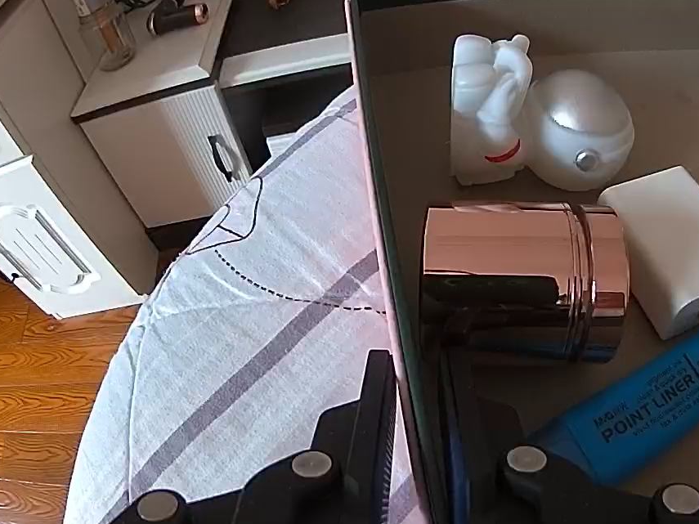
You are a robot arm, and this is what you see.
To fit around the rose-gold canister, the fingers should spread 5.2 cm.
